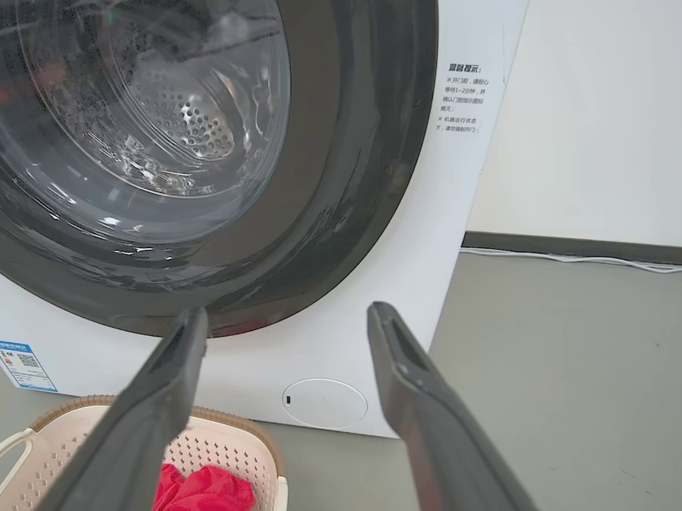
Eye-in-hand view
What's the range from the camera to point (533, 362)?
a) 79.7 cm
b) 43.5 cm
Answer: a
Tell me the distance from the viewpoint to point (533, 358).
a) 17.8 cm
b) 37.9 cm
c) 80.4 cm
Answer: c
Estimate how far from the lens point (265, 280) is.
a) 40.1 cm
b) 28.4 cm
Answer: a
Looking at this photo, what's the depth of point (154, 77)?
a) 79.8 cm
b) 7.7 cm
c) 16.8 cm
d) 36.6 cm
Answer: d
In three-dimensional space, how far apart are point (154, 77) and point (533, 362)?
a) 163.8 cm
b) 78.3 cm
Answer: b
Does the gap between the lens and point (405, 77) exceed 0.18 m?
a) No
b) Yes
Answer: b
